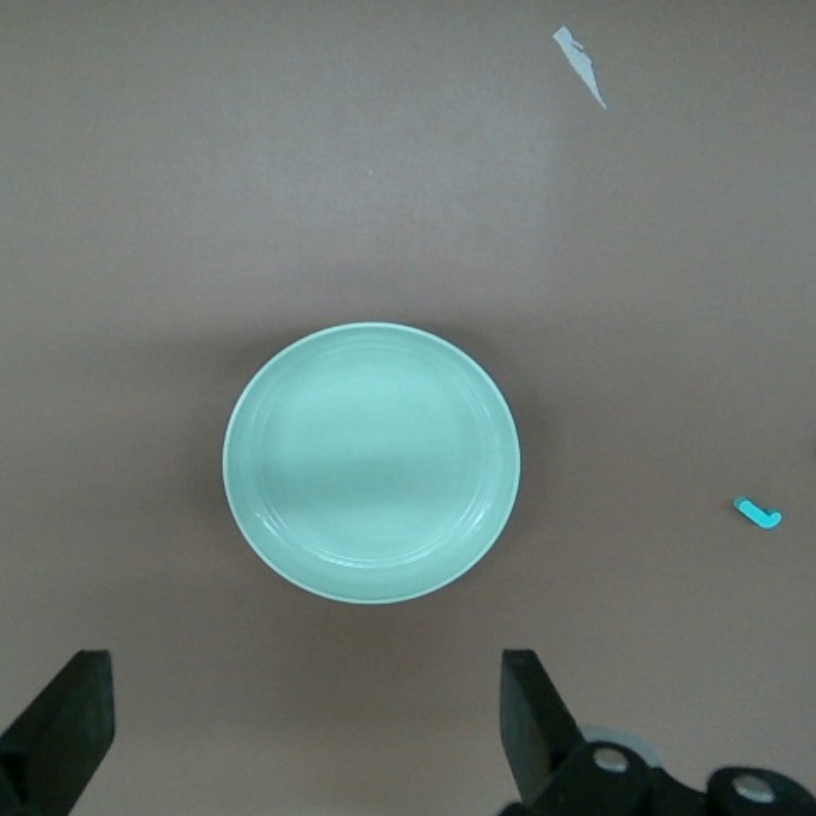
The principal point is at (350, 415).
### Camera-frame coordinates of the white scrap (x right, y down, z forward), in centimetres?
(13.8, -21.8, 39.9)

